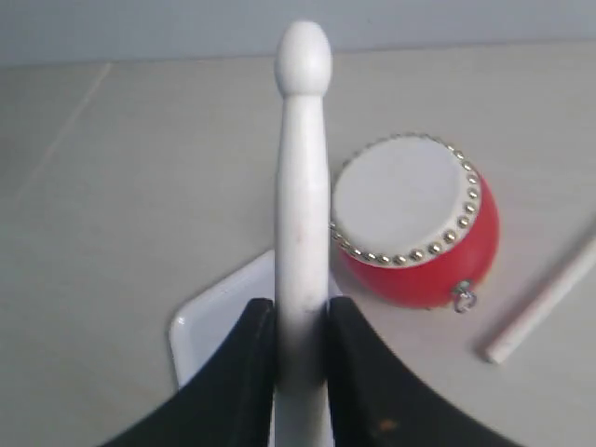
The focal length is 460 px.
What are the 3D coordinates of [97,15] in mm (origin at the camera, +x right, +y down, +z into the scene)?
(-362, -344, 840)

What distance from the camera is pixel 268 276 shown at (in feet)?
1.667

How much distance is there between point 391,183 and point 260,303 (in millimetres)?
293

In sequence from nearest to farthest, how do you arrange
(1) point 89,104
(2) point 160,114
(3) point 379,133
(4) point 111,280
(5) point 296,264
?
(5) point 296,264 → (3) point 379,133 → (4) point 111,280 → (2) point 160,114 → (1) point 89,104

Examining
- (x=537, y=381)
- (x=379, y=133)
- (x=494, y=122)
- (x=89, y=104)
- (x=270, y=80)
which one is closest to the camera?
(x=537, y=381)

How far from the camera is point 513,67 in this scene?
521mm

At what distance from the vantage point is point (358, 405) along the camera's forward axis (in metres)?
0.072

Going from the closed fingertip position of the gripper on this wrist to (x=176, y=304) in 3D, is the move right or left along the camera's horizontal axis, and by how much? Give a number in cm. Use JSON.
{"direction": "left", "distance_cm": 14.4}

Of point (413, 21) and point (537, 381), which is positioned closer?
point (537, 381)

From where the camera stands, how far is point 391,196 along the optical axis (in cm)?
38.1

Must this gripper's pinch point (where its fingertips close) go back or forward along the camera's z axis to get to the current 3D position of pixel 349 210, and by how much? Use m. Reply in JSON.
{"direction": "forward", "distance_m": 0.271}

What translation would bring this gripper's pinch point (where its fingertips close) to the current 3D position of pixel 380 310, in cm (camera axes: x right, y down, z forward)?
(7.8, 6.7, 31.8)

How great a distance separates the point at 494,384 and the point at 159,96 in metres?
0.684

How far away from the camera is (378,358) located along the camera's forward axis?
86 millimetres

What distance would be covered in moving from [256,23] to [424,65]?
0.260 m

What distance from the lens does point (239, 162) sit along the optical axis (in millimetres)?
632

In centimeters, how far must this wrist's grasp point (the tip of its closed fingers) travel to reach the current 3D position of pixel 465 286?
29.1

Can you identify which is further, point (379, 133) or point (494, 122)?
point (379, 133)

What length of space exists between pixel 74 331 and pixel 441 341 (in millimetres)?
457

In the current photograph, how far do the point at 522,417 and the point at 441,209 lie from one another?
0.541ft

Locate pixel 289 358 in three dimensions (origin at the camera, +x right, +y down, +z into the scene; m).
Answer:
(-0.002, 0.036, 0.109)

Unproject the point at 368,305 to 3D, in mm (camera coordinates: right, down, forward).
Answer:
(69, 98, 446)

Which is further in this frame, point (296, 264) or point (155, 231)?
point (155, 231)

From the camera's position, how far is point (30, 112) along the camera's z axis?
3.293 feet

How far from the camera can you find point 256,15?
669 mm

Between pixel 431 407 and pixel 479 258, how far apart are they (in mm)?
325

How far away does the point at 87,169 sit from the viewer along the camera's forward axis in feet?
2.582
